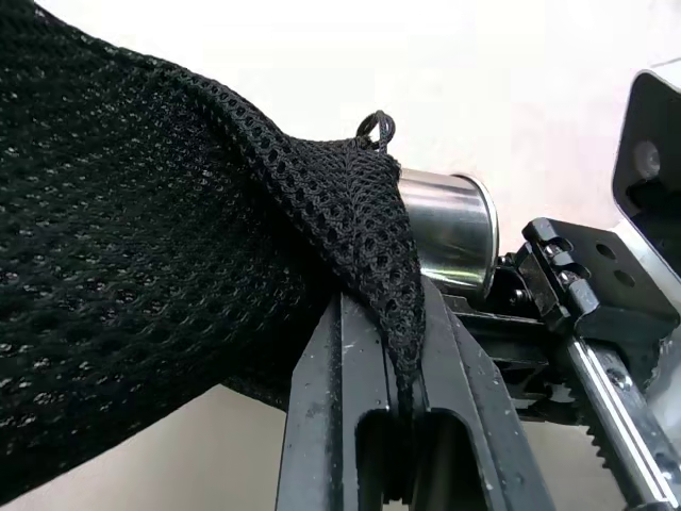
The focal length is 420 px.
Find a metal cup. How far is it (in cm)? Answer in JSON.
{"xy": [447, 229], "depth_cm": 10.7}
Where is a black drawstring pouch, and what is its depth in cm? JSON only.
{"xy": [137, 244], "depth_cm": 7.7}
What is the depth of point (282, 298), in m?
0.082
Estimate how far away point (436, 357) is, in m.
0.064
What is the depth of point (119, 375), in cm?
6.3
